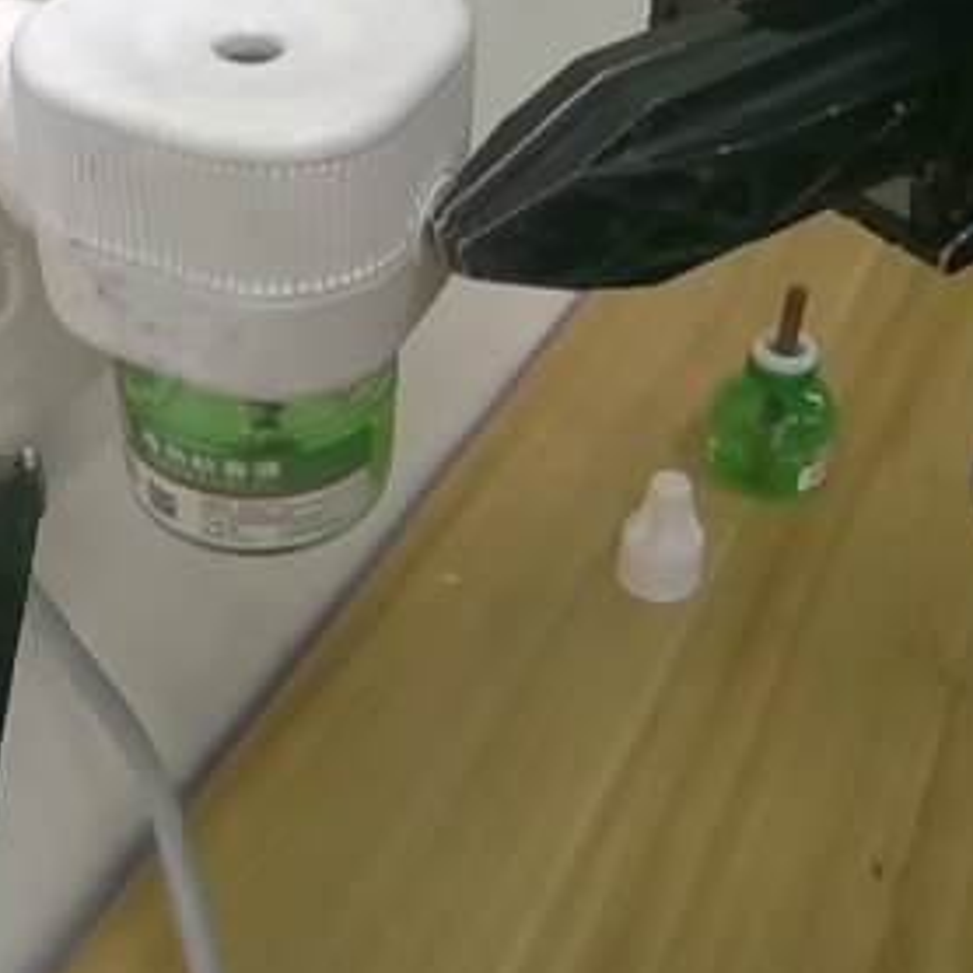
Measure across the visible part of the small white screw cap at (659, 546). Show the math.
Physical span ≈ 4.3 cm
Endpoints: (659, 470), (659, 603)
Apparent span = 603 - 470 = 133 px
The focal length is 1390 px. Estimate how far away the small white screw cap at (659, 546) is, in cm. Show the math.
Distance from the camera = focal length * physical span / apparent span = 1390 * 4.3 / 133 = 44.9 cm
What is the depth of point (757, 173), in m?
0.18
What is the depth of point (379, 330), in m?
0.19
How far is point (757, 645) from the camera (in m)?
0.43
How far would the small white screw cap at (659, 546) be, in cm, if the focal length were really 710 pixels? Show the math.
Distance from the camera = focal length * physical span / apparent span = 710 * 4.3 / 133 = 23.0 cm
